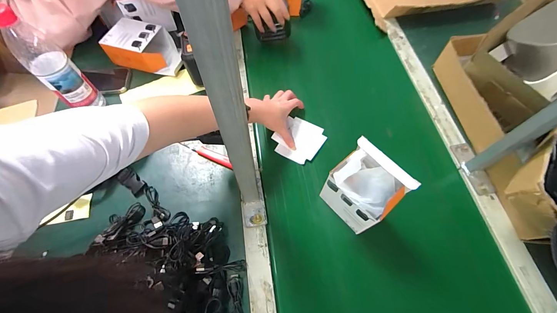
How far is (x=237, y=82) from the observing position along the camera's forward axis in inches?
7.94

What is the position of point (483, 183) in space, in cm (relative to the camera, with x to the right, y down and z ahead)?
(39.4, 5.3, 48.0)

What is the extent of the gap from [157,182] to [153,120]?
9.35 inches

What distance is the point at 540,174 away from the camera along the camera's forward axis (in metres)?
0.349

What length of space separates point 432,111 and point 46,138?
0.648m

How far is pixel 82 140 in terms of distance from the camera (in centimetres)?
21.0

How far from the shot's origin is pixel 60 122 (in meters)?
0.212

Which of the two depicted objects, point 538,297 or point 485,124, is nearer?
point 538,297

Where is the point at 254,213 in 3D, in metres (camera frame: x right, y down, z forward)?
(-0.044, 0.104, 0.458)

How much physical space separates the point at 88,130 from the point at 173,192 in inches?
10.76

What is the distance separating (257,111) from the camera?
44.2 cm

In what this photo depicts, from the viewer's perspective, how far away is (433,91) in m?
0.598

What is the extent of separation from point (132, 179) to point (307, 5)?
663 millimetres

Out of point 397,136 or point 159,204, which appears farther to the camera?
point 397,136

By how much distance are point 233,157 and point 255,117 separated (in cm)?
15.0

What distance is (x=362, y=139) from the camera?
0.344 metres

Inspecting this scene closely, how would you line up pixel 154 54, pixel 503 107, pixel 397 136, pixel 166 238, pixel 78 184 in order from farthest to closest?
pixel 397 136, pixel 154 54, pixel 503 107, pixel 166 238, pixel 78 184

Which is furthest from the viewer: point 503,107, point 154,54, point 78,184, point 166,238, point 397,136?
point 397,136

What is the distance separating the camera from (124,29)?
0.593 meters

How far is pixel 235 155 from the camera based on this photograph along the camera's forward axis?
1.012 feet

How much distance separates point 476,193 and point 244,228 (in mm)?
444

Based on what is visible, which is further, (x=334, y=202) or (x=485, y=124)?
(x=485, y=124)

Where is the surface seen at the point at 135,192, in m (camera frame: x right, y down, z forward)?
(-0.268, 0.068, 0.471)
